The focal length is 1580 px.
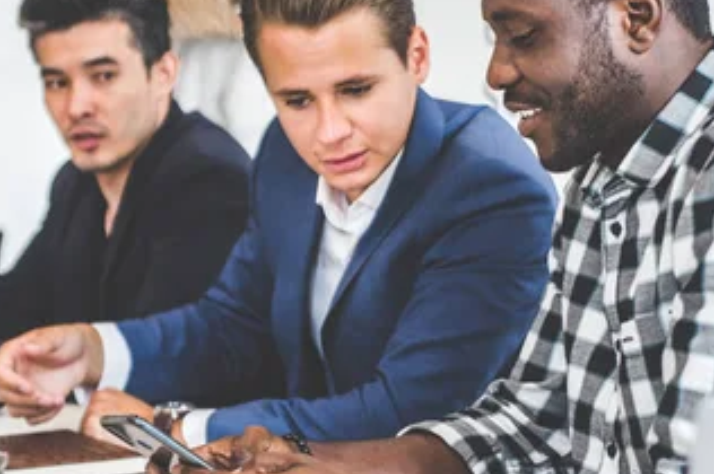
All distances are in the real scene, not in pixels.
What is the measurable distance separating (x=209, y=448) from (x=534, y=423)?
0.36 m

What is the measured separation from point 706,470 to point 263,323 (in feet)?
6.04

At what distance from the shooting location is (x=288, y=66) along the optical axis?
243 cm

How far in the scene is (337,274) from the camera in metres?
2.39

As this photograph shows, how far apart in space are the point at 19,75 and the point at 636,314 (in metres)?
2.21

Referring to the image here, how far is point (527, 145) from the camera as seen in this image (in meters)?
2.27

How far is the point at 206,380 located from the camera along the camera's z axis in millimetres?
2602

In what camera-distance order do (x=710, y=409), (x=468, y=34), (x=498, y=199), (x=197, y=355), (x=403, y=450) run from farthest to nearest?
(x=468, y=34) > (x=197, y=355) > (x=498, y=199) > (x=403, y=450) > (x=710, y=409)

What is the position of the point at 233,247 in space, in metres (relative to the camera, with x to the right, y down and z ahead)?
(-0.21, 0.02, 2.73)

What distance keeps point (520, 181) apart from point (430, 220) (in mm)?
137

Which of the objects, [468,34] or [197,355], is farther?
[468,34]

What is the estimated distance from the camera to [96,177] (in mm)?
3209

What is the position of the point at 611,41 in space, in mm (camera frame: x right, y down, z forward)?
(249, -191, 1540)

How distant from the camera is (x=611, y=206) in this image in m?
1.55

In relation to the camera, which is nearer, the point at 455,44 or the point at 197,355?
the point at 197,355

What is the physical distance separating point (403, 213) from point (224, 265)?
1.95ft

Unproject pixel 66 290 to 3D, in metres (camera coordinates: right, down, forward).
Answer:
(-0.57, 0.11, 3.18)

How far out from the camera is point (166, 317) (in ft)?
8.48

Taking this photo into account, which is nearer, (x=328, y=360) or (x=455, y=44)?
(x=328, y=360)

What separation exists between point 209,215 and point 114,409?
848 millimetres

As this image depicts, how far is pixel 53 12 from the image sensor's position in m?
3.35

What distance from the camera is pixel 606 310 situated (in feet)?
5.18

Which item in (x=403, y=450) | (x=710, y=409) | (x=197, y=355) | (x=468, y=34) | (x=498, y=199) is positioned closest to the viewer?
(x=710, y=409)
